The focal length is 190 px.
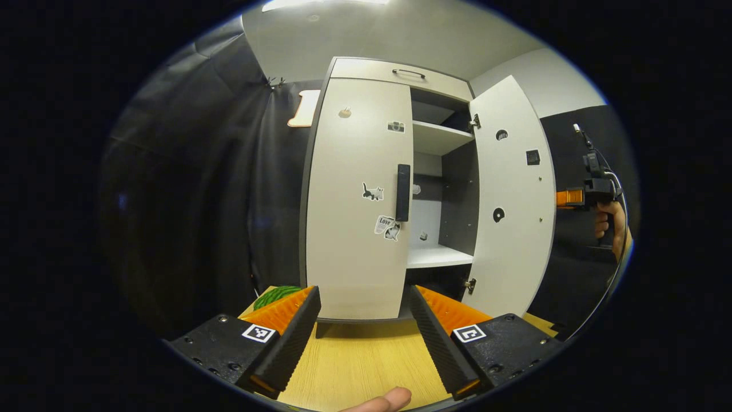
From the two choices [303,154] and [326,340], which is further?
[303,154]

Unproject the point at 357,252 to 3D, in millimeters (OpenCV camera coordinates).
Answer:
(-19, 118, 419)

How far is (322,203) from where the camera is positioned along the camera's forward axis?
0.403 m

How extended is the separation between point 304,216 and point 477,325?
39.1 cm

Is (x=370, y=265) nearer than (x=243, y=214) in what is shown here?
Yes

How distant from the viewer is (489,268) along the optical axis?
15.19 inches

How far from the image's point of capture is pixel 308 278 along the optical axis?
0.408 meters

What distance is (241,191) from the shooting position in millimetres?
685

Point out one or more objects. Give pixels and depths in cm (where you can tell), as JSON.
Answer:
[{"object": "shoe cabinet", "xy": [372, 71], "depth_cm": 41.9}, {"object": "bar handle", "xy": [408, 72], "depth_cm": 43.0}, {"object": "wooden table", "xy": [354, 360]}]

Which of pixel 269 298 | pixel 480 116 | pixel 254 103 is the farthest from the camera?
pixel 254 103

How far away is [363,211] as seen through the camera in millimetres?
414

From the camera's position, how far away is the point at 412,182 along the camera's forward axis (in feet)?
1.331

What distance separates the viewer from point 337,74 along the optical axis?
40.7 cm

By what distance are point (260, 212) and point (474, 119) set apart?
0.964 meters

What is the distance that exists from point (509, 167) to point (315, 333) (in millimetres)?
813

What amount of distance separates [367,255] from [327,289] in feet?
0.479

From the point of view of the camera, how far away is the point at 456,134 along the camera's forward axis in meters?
0.478

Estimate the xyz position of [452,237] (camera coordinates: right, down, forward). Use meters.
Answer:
(0.336, 0.126, 0.647)
